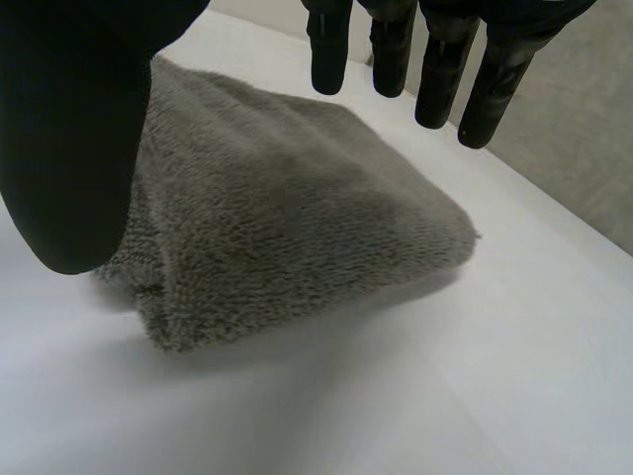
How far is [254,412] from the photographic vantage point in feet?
0.490

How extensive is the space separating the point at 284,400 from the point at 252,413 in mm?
15

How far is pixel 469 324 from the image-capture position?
0.823ft

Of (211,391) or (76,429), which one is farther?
(211,391)

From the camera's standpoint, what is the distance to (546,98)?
64.6 centimetres

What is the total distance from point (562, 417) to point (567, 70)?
1.992 feet

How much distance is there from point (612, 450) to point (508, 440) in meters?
0.076

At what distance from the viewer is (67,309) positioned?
0.152 metres

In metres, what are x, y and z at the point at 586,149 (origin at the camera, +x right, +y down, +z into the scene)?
(0.430, -0.133, 0.608)

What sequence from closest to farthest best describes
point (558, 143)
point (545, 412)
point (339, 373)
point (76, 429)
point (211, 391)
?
point (76, 429) < point (211, 391) < point (339, 373) < point (545, 412) < point (558, 143)

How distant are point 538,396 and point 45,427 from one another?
241 millimetres

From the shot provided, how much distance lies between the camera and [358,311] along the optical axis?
0.711 feet

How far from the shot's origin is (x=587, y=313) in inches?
13.29

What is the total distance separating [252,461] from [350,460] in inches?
1.53

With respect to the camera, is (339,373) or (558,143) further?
(558,143)

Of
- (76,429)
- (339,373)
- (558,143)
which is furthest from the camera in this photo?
(558,143)

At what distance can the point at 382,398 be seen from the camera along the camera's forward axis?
17.8cm

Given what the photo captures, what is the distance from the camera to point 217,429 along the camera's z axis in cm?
13.9

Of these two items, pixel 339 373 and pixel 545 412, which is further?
pixel 545 412

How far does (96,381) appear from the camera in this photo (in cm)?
13.6

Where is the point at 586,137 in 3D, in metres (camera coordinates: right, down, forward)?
(0.429, -0.153, 0.607)

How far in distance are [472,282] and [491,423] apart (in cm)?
12.1

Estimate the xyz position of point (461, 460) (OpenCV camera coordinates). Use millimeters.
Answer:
(65, 99, 169)
